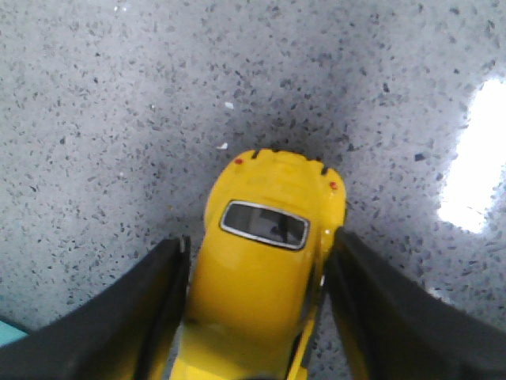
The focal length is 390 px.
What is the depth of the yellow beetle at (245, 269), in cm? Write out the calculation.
True size ≈ 3.8 cm
Opposite edges: (197, 259), (321, 285)
Size in pixels = √((321 − 197)² + (285 − 259)²) = 127 px
Depth = focal length × true size ÷ size in pixels = 390 × 3.8 ÷ 127 = 11.7 cm
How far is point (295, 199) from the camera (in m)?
0.111
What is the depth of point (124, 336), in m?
0.076
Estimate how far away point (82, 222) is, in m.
0.174
